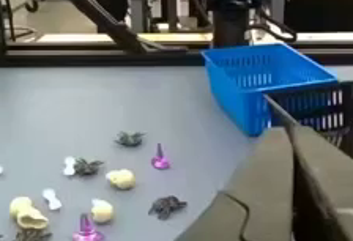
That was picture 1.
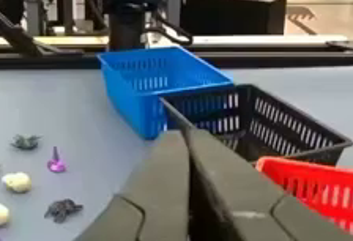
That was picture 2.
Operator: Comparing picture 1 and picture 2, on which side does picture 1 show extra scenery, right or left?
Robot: Left.
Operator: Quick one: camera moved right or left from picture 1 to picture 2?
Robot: Right.
